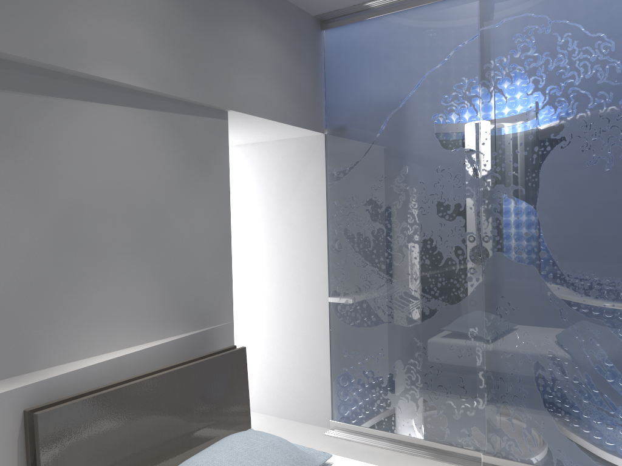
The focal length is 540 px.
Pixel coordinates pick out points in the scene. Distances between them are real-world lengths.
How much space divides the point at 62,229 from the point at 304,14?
6.99 ft

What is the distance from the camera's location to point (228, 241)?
2.80 meters

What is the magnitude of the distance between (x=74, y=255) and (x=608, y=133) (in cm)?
252

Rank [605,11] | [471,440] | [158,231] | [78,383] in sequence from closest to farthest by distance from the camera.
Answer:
[78,383], [158,231], [605,11], [471,440]

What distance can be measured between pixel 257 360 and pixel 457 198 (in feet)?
6.25

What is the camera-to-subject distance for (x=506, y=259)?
2.94m

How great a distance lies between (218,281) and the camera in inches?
108

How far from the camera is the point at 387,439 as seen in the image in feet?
11.1

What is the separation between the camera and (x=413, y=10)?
322 cm

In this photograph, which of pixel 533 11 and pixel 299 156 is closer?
pixel 533 11

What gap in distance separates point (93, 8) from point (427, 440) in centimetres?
288

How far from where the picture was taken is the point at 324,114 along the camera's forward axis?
3605mm

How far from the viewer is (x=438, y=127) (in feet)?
10.4

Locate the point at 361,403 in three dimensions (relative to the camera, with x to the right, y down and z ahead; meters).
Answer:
(0.33, 1.11, 3.50)

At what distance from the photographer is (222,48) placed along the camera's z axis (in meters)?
2.73

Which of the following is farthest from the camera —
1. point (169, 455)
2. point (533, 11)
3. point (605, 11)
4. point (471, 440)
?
point (471, 440)

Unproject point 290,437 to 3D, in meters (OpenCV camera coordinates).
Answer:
(-0.13, 1.34, 3.54)

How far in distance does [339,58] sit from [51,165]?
2.09 meters

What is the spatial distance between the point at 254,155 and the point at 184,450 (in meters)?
2.27

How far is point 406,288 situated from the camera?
130 inches

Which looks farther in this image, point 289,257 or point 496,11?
point 289,257

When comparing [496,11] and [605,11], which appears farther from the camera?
[496,11]

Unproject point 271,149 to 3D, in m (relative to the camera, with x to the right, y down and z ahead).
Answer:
(-0.29, -0.60, 3.86)
